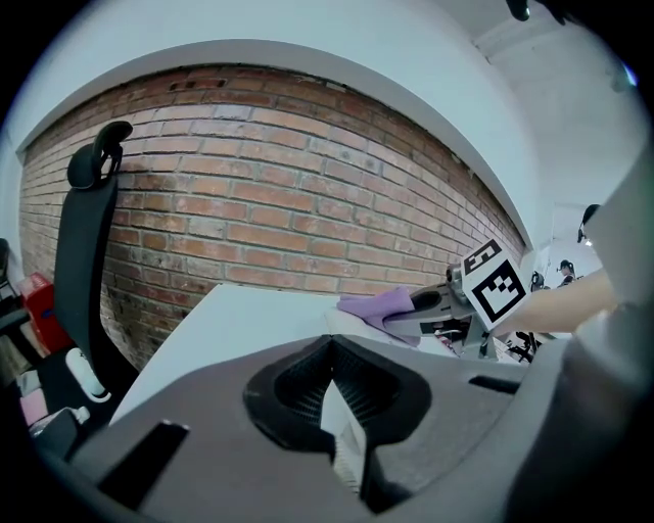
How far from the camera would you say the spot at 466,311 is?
Around 134 mm
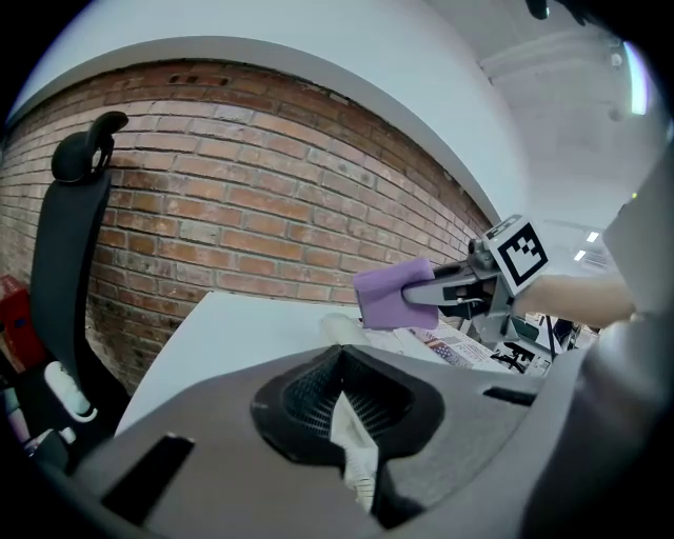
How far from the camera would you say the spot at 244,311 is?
Around 357 mm
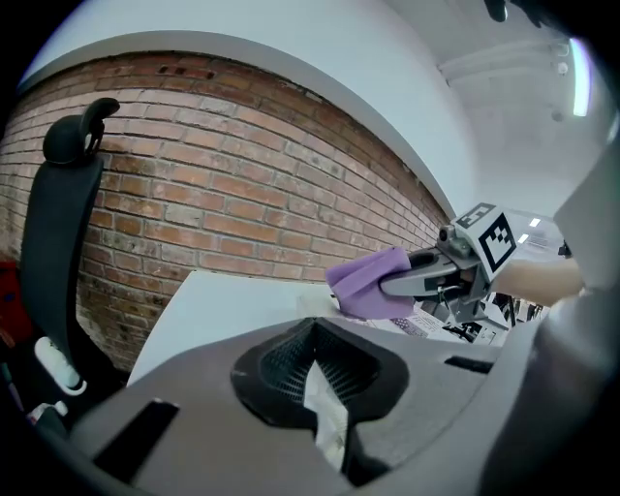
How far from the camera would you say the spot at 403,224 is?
Around 782 mm
